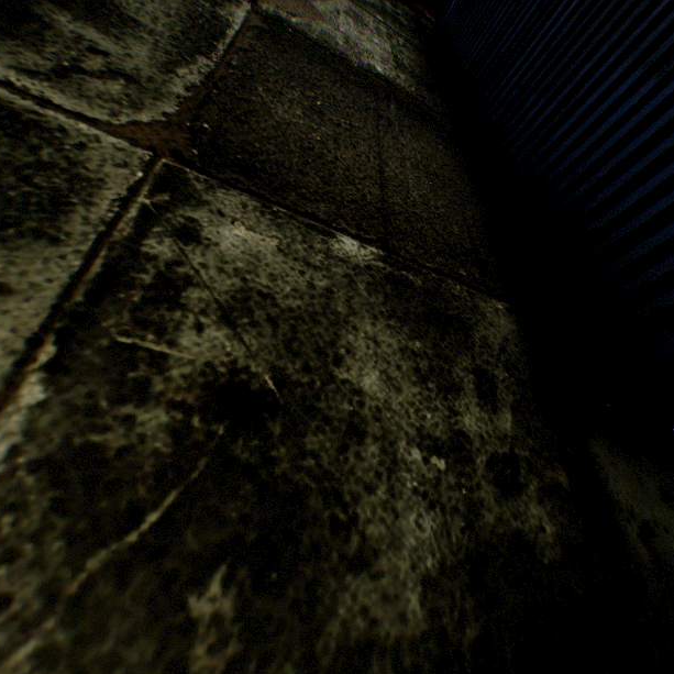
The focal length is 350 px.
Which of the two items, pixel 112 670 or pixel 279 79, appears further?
pixel 279 79

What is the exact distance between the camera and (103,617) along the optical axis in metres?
1.40

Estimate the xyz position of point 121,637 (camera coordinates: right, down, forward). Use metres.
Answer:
(-0.84, 1.17, 1.39)

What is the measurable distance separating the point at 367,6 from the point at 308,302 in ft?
35.1

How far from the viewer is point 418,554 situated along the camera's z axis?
6.89 feet

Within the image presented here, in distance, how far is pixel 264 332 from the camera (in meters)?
2.42

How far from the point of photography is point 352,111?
5087mm

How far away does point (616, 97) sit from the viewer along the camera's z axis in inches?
157

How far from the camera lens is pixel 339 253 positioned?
3241 millimetres

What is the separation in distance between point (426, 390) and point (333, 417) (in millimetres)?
900

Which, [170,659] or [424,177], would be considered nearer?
[170,659]

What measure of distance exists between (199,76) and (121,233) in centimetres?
253

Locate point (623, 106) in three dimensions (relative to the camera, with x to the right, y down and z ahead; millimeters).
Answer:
(3198, -2573, 3872)

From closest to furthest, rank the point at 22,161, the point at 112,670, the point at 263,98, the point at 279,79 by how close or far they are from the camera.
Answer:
the point at 112,670, the point at 22,161, the point at 263,98, the point at 279,79

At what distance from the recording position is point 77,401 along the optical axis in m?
1.73

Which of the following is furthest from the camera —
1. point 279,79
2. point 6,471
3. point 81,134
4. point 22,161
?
point 279,79

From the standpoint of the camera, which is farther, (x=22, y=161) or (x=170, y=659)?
(x=22, y=161)

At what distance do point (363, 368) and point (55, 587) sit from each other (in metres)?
1.95

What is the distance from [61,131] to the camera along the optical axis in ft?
8.29

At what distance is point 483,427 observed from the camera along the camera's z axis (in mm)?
2908

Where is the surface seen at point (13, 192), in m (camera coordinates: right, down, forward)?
(-1.95, -0.87, 2.13)

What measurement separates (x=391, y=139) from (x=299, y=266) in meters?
3.50

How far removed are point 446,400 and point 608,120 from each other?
3906 mm
